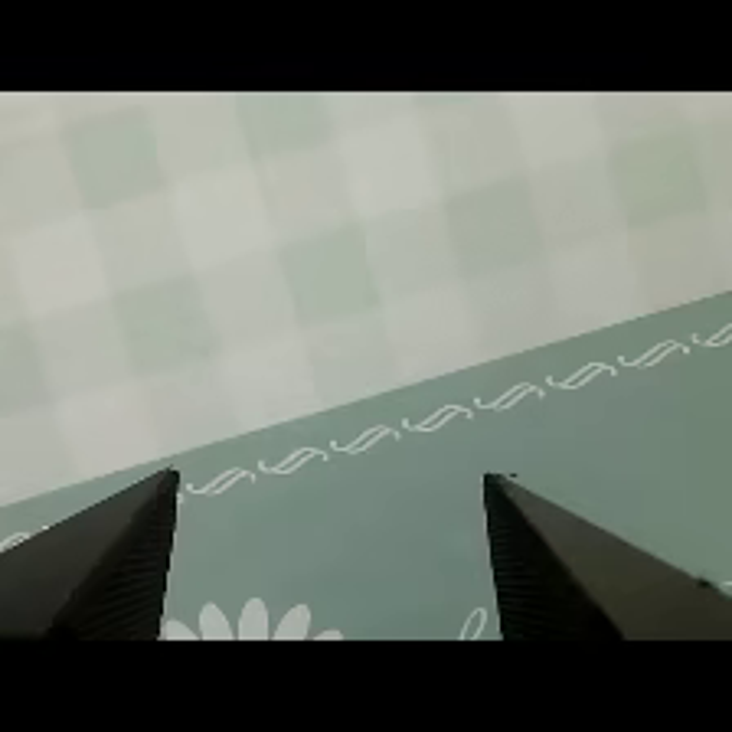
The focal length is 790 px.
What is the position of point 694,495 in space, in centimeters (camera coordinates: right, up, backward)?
(16.9, -5.6, -37.5)

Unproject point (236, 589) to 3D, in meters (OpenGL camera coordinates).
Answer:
(-0.049, -0.100, -0.372)

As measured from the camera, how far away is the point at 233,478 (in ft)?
1.21

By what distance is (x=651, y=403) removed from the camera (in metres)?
0.37

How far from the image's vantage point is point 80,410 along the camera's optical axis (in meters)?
0.36

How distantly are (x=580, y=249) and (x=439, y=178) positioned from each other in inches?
2.92

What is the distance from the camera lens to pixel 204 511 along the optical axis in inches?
14.55

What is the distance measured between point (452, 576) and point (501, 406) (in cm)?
8.5

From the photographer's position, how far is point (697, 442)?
374 millimetres

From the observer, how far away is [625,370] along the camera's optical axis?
37.2 cm

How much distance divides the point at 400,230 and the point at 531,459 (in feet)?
0.41

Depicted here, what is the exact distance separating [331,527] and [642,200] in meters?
0.21

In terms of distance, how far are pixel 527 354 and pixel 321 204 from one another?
11.9 centimetres

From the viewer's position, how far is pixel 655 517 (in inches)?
14.79

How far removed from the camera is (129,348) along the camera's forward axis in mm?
364

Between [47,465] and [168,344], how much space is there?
3.15 inches

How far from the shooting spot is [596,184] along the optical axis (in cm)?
36.6

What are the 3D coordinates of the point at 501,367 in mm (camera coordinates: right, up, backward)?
(76, 5, -370)
